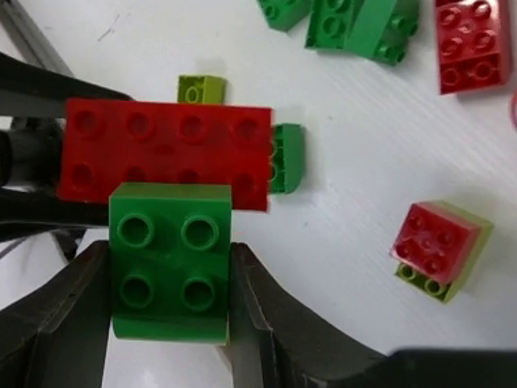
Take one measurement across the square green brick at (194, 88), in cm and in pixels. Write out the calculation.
Actual size ≈ 3.7 cm
Edges: (179, 88), (224, 90)
Apparent size = √((224 - 179)² + (90 - 88)²) = 45 px
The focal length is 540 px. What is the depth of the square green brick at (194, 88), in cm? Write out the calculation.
Depth = focal length × actual size / apparent size = 540 × 3.7 / 45 = 44.4 cm
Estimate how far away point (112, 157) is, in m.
0.163
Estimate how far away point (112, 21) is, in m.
0.527
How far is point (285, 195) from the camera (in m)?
0.382
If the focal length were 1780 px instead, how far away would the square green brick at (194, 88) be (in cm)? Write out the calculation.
Depth = focal length × actual size / apparent size = 1780 × 3.7 / 45 = 146.4 cm
